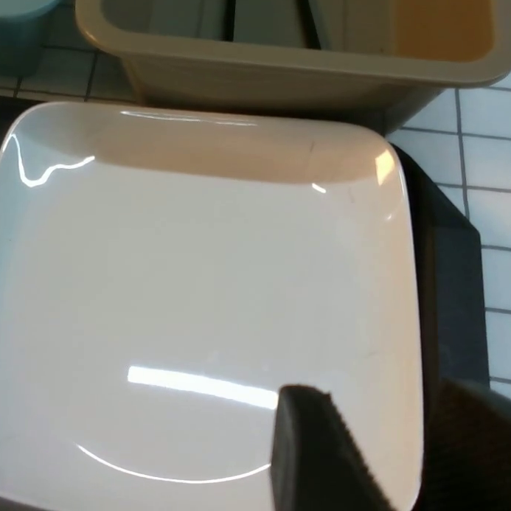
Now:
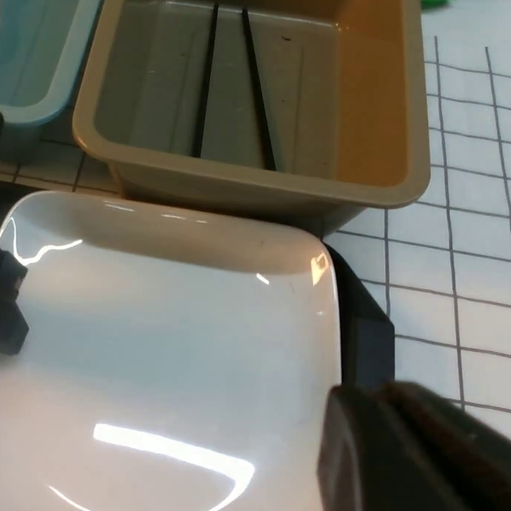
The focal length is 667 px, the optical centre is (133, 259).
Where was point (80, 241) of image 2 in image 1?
[92, 158]
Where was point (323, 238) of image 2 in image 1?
[386, 136]
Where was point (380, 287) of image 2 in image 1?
[457, 191]
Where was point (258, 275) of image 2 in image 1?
[313, 185]
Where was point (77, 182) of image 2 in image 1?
[89, 93]
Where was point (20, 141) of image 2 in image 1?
[16, 45]
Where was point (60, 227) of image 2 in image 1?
[69, 144]
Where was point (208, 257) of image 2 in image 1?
[247, 168]
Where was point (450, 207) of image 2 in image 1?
out of view
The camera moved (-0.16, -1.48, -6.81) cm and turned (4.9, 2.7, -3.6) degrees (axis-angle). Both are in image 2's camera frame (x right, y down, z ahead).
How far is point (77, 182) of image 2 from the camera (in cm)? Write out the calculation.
Same point in image 1: (89, 93)
Lens distortion: small
Corrected for the turn = (89, 93) rotated by (-4.9, -2.7, 3.6) degrees = (67, 149)
Disparity in y = 149 - 182 = -33 px
Pixels from centre = 149 - 259 = -110 px
Depth = (focal length * move down - pixels from centre * move ahead) / disparity = (667 * (-1.48) - (-110) * (-6.81)) / (-33) = (-987.16 - 749.1) / (-33) = -1736.26 / (-33) = 52.6 cm
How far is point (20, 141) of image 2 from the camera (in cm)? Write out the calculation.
Same point in image 1: (16, 45)
Lens distortion: small
Corrected for the turn = (16, 45) rotated by (-4.9, -2.7, 3.6) degrees = (-2, 97)
Disparity in y = 97 - 141 = -44 px
Pixels from centre = 97 - 259 = -162 px
Depth = (focal length * move down - pixels from centre * move ahead) / disparity = (667 * (-1.48) - (-162) * (-6.81)) / (-44) = (-987.16 - 1103.22) / (-44) = -2090.38 / (-44) = 47.5 cm
